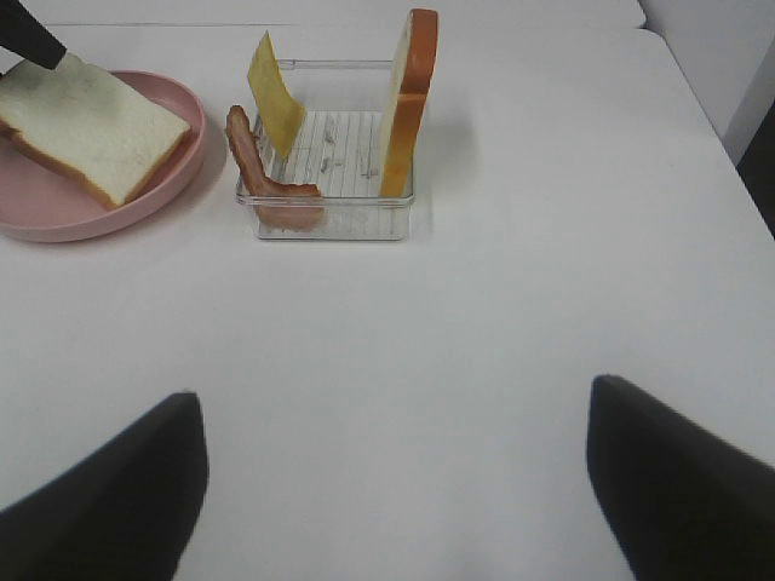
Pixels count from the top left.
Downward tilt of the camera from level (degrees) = 52 degrees
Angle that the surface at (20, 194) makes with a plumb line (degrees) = 89 degrees
